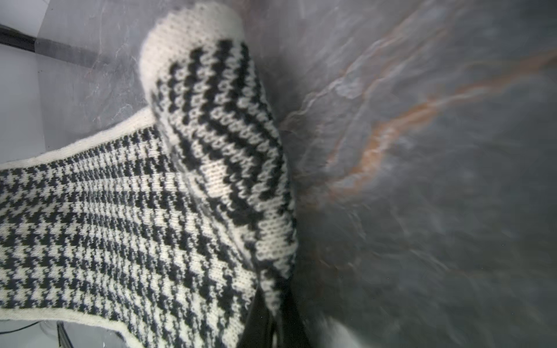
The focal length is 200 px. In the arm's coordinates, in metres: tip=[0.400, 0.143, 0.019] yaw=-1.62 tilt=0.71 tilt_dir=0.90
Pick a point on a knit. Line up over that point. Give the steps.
Knit: pixel (148, 221)
Spot straight below the gripper: (288, 272)
Offset right in the image ≈ -0.135 m
Offset up in the image ≈ 0.004 m
Image right, in the arm's axes = (cos(yaw), sin(yaw)) = (cos(-1.62), sin(-1.62)) = (-0.049, -0.999)
Image up, in the arm's axes = (-sin(yaw), cos(yaw)) = (0.999, -0.049)
Move = offset right × image right + offset up × image up = -0.135 × (-0.049, -0.999) + 0.004 × (0.999, -0.049) = (0.011, 0.135) m
New position = tip + move = (0.400, 0.143) + (0.011, 0.135) = (0.411, 0.278) m
Distance to move = √(0.011² + 0.135²) = 0.135 m
Lined up before the move (within 0.02 m)? 0.135 ≥ 0.02, so no
